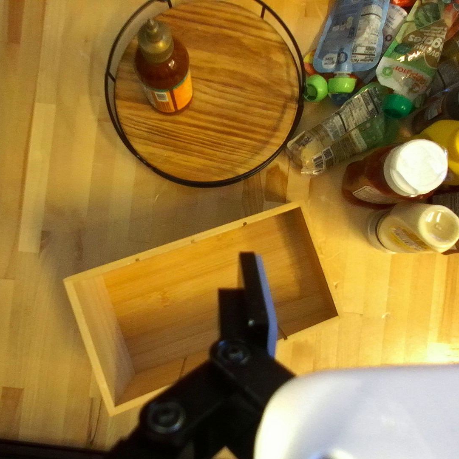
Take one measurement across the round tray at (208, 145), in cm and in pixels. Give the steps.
Real size ≈ 24.3 cm
Opposite edges: (105, 93), (301, 93)
Apparent size = 301 - 105 = 196 px
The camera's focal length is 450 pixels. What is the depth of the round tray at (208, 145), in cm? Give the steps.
Distance from the camera = focal length * real size / apparent size = 450 * 24.3 / 196 = 55.8 cm
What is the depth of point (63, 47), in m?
0.582
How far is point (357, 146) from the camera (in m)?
0.553
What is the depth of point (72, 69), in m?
0.581
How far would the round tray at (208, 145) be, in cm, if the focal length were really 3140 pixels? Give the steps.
Distance from the camera = focal length * real size / apparent size = 3140 * 24.3 / 196 = 389.3 cm
